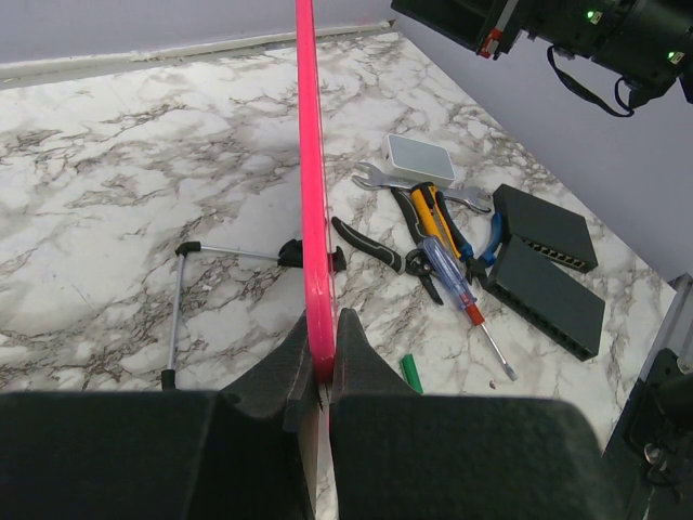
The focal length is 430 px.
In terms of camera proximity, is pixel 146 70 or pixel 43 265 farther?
pixel 146 70

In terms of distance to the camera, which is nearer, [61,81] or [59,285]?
[59,285]

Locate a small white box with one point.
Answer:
(419, 158)

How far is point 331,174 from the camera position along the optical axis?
553mm

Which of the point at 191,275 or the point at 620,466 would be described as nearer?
the point at 191,275

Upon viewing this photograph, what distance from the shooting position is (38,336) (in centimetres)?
33.1

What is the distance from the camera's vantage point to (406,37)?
889 millimetres

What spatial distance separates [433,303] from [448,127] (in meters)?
0.368

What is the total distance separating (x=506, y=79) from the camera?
2.585 feet

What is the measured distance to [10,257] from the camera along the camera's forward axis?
354mm

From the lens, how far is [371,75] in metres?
0.724

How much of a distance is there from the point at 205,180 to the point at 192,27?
10.71 inches

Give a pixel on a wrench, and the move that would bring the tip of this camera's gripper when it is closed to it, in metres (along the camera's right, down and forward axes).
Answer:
[374,179], offset (0.039, -0.134, 0.422)

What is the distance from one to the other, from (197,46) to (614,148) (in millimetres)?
690

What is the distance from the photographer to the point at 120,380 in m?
0.336

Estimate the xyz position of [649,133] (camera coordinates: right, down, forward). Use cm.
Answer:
(48.3, -21.2, 67.7)

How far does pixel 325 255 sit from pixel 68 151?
44.4 centimetres

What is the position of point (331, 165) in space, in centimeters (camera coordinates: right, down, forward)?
(-2.4, -13.3, 56.4)

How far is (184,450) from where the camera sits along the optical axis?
0.035m
